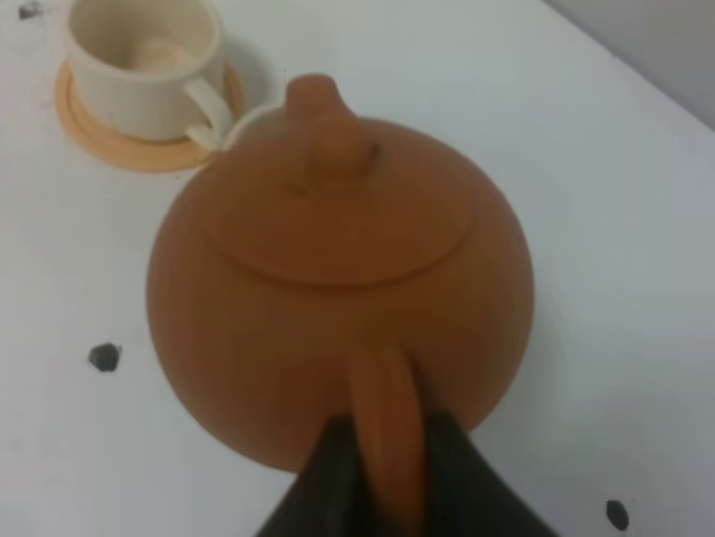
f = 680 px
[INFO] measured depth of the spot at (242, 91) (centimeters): 29.1
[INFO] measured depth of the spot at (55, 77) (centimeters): 28.0
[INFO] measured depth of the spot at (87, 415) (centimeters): 22.2
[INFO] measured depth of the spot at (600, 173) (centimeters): 31.4
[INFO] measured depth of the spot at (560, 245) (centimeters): 29.2
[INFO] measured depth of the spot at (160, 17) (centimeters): 27.4
